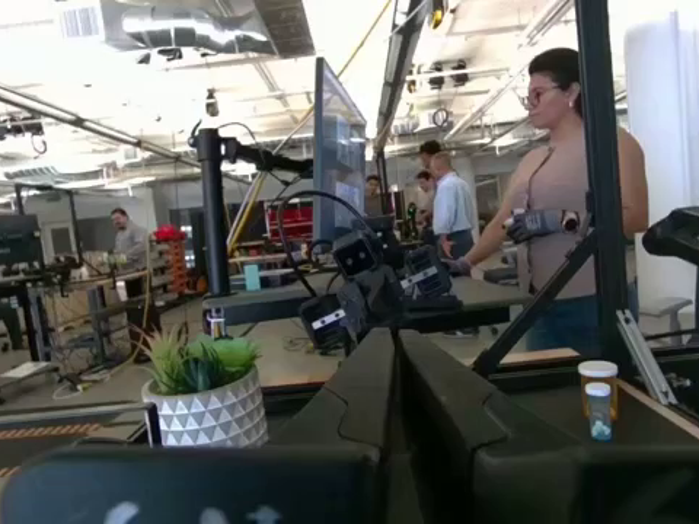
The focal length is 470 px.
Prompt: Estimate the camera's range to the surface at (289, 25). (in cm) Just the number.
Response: 301

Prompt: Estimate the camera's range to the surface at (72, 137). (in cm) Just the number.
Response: 423

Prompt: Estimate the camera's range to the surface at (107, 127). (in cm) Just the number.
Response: 416

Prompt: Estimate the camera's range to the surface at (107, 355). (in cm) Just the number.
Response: 325

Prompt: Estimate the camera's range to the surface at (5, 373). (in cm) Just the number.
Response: 309

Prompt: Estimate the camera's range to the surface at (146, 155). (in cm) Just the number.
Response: 436

